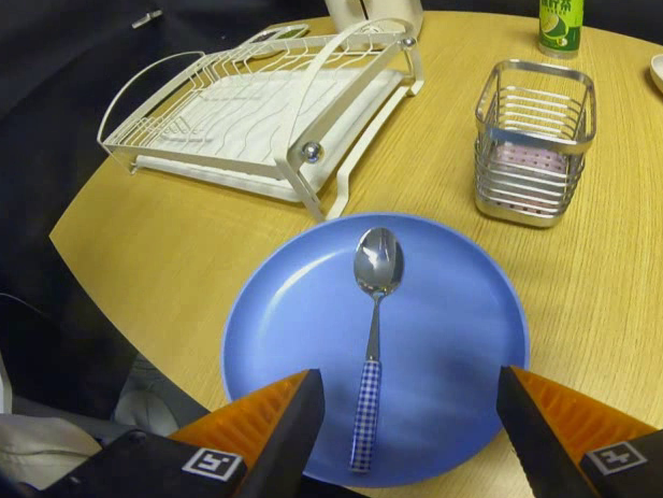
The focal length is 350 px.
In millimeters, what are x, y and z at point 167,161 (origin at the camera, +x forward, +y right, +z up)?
(423, -226, 127)

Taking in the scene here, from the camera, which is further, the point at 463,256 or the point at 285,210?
the point at 285,210

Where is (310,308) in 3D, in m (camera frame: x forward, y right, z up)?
(0.250, -0.017, -0.048)

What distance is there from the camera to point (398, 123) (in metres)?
0.339

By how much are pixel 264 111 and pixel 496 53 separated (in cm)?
33.1

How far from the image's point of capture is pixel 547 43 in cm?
32.7

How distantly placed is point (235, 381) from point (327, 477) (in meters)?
0.097

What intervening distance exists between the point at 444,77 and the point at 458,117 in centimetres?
10.1

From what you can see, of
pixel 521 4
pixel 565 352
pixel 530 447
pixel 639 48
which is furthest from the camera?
pixel 521 4

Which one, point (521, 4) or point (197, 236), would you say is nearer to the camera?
point (197, 236)

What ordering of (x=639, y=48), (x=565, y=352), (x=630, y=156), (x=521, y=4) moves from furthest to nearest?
(x=521, y=4), (x=639, y=48), (x=630, y=156), (x=565, y=352)

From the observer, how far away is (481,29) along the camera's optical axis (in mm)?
431

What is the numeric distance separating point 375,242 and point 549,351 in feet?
0.473

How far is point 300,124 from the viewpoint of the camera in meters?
0.374

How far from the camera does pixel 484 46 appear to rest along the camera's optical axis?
1.295 ft

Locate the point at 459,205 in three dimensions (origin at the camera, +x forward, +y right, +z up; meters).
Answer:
(0.259, 0.098, 0.039)

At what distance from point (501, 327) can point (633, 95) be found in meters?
0.368

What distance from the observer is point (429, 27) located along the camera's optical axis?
0.474m

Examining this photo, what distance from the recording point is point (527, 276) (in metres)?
0.207

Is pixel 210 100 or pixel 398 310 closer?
pixel 398 310

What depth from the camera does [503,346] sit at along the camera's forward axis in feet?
0.584

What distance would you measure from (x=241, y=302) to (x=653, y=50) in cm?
72.1

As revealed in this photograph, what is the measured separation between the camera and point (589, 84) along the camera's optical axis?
16.5 centimetres
